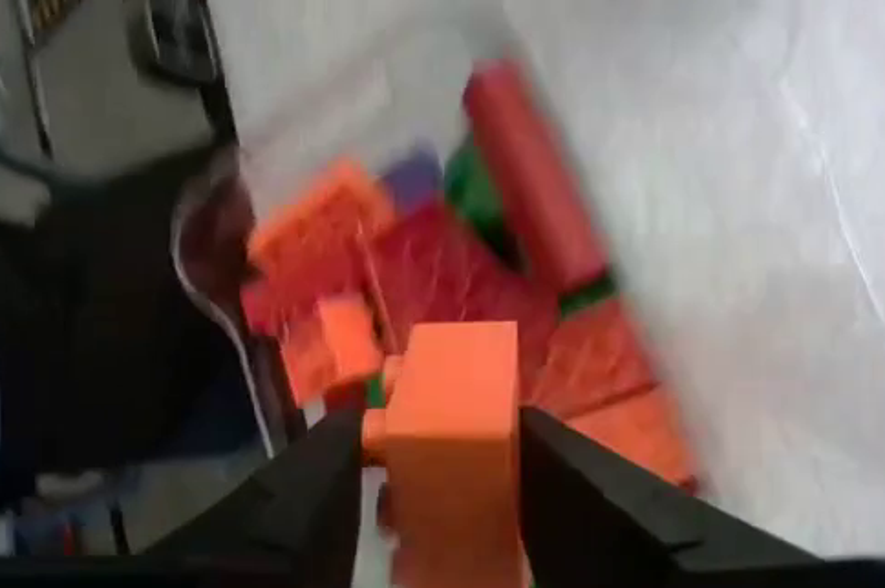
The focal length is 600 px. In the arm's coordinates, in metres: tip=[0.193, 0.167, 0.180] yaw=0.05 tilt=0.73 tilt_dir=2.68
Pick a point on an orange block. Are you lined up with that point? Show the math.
Orange block: at (452, 395)
Where the gripper would land, going straight down: (636, 378)
Error right in the picture ≈ 0.009 m, after correcting for the viewing angle (in raw pixels, the point is left of the landing spot)
Error up in the picture ≈ 0.009 m, after correcting for the viewing angle (in raw pixels, the point is below the landing spot)
Picture right, in the arm's axes = (cos(yaw), sin(yaw)) = (cos(0.05), sin(0.05)) = (0.999, 0.050)
Picture up, in the arm's axes = (-sin(yaw), cos(yaw)) = (-0.050, 0.999)
Move = error right × picture right + error up × picture up = 0.009 × (0.999, 0.050) + 0.009 × (-0.050, 0.999) = (0.009, 0.009) m
New position = tip + move = (0.193, 0.167) + (0.009, 0.009) = (0.202, 0.176) m
Distance to move = √(0.009² + 0.009²) = 0.013 m
Lined up (within 0.02 m)? 0.013 < 0.02, so yes
